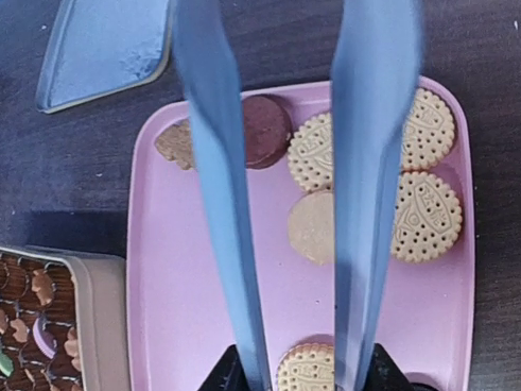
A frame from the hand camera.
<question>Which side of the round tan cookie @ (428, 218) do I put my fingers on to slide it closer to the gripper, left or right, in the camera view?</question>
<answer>right</answer>
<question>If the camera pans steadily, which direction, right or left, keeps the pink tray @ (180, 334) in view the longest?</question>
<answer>left</answer>
